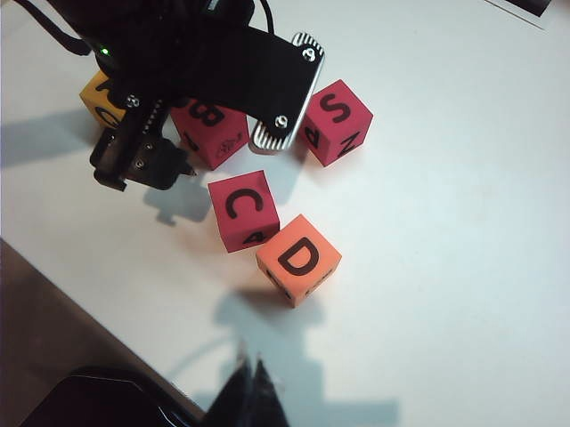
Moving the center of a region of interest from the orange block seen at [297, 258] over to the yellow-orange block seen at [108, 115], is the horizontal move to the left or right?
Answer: Left.
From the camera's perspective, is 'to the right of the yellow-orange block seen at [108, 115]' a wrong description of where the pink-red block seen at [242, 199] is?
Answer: No.
